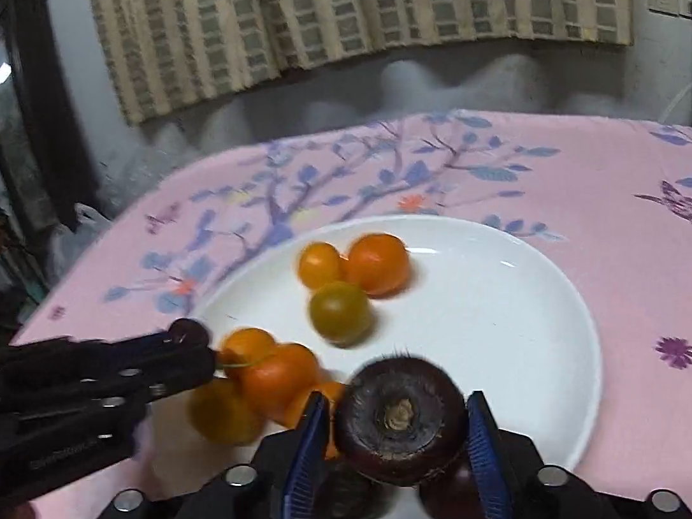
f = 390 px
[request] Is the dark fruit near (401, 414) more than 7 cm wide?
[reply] No
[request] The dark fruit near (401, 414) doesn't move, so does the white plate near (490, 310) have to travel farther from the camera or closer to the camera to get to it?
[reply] Closer
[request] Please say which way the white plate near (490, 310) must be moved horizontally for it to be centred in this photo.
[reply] Left
